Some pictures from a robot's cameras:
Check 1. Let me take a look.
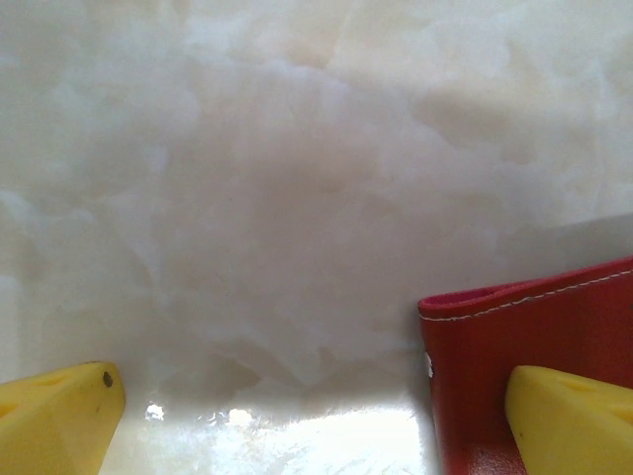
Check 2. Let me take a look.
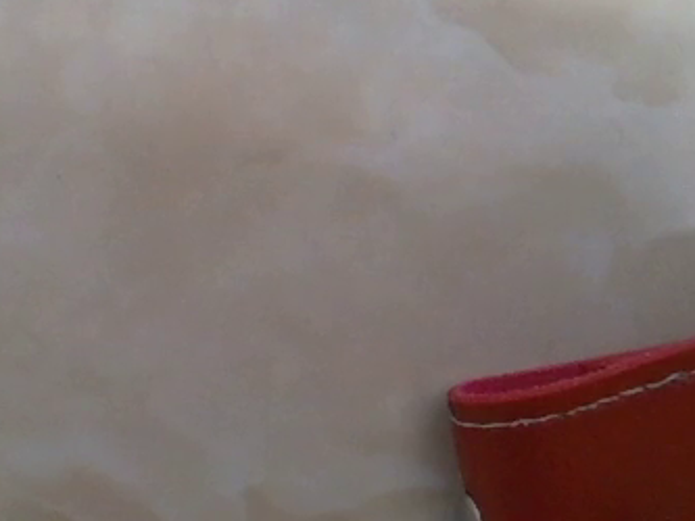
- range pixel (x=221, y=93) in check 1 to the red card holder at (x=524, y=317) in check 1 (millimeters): 88
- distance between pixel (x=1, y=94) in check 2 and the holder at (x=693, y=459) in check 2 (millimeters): 90
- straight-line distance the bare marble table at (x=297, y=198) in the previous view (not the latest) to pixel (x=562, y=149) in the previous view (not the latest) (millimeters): 72
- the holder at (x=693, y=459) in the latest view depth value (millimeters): 102
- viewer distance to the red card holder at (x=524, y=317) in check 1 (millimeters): 91
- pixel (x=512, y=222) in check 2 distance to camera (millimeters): 107
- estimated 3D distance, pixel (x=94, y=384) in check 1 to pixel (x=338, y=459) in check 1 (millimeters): 64
